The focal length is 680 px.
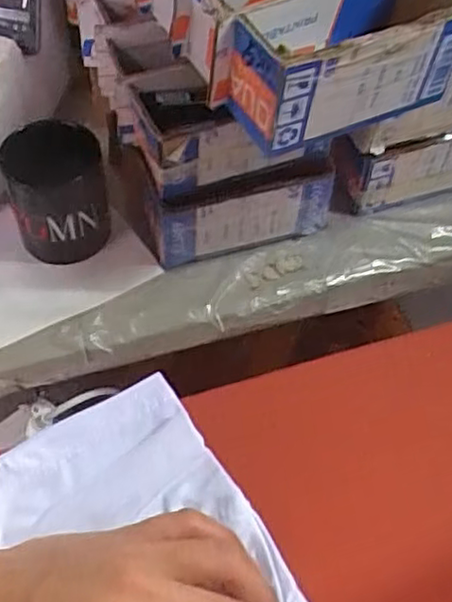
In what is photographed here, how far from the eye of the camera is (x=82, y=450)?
0.362 m

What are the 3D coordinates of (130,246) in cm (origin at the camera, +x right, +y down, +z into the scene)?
(-8.8, -5.0, 61.4)

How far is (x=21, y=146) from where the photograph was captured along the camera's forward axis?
0.545m

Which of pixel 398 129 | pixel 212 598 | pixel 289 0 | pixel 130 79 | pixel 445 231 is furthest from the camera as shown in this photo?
pixel 445 231

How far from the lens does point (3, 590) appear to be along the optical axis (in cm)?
27.6

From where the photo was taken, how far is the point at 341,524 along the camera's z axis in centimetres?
34.5

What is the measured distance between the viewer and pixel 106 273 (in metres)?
0.593

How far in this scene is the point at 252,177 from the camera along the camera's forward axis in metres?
0.559

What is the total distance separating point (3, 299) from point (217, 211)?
196 mm

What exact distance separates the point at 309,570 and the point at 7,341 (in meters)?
0.310

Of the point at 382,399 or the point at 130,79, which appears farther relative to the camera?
the point at 130,79

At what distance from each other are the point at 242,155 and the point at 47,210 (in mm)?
161

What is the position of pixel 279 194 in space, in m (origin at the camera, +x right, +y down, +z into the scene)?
(0.045, -0.089, 0.562)

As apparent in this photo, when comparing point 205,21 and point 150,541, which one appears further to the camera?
point 205,21

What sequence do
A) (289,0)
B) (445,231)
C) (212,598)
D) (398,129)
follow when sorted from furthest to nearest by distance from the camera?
1. (445,231)
2. (398,129)
3. (289,0)
4. (212,598)

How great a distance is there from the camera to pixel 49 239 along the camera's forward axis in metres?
0.572

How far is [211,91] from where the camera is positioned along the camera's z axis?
453 mm

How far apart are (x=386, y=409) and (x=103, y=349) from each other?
10.41 inches

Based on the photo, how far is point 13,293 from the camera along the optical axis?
576 millimetres

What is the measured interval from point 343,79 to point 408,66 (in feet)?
0.180

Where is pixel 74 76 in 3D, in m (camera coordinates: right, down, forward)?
(-0.167, -0.248, 0.732)

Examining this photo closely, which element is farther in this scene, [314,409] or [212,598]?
[314,409]

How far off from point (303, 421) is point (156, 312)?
0.233 m
